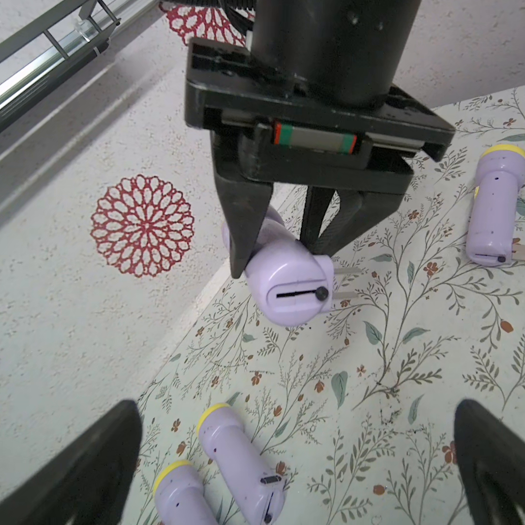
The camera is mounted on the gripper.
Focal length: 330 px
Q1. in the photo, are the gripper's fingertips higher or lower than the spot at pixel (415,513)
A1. higher

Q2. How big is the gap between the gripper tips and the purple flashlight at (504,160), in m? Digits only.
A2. 0.336

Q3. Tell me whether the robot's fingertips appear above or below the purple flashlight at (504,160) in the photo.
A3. below

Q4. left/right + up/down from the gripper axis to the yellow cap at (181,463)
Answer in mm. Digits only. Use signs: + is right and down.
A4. -128, 271

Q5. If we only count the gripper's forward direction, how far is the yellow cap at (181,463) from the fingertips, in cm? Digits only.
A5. 14.1

